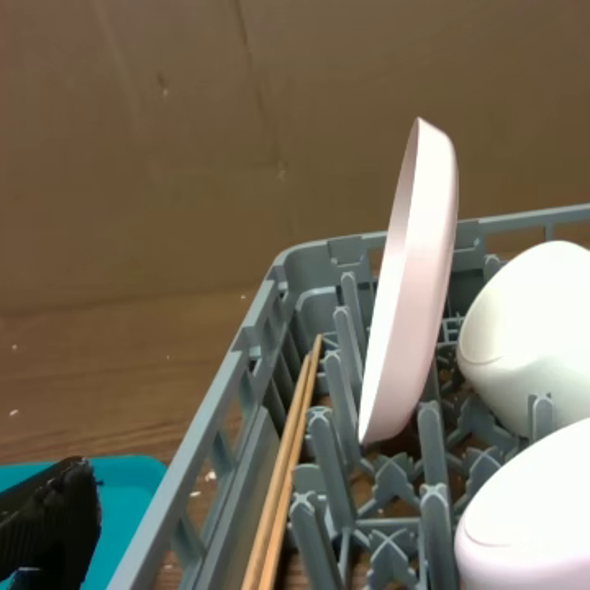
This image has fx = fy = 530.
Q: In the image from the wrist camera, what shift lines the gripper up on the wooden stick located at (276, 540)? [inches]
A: That's 1.5 inches to the left and 6.4 inches down.
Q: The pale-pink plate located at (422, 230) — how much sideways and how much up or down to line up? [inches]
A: Just 1.2 inches to the right and 0.1 inches up.
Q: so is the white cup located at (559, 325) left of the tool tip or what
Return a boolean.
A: false
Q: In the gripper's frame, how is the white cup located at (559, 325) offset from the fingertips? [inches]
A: The TCP reaches the white cup located at (559, 325) after a tool-frame translation of 4.1 inches to the right, 2.2 inches down and 6.5 inches forward.
